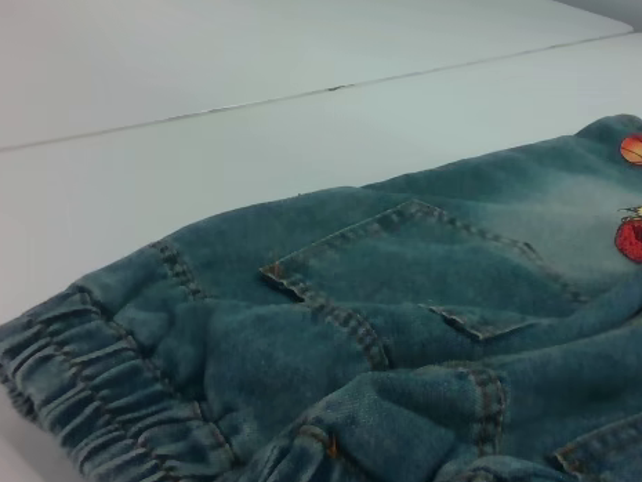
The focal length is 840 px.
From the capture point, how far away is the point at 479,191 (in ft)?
1.618

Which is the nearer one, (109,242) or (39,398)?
(39,398)

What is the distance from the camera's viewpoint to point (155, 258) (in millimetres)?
348

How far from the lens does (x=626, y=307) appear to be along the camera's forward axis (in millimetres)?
371

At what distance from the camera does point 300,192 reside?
0.473m

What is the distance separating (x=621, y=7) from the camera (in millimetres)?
1010

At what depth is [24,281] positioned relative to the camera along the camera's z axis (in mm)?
360

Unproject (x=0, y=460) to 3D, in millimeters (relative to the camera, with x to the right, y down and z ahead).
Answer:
(-103, 71, 274)

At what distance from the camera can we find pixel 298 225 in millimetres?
411

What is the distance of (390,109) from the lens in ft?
2.018

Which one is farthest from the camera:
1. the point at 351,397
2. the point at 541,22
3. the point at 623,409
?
the point at 541,22

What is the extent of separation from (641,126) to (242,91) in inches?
11.34

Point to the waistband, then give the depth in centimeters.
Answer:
[104, 394], 28.5 centimeters

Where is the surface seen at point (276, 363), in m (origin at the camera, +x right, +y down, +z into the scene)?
(-0.016, 0.043, 0.298)

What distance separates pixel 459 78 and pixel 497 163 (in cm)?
19.8

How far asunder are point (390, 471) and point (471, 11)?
752mm

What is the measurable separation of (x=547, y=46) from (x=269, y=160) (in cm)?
44.3

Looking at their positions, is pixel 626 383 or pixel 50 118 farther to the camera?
pixel 50 118
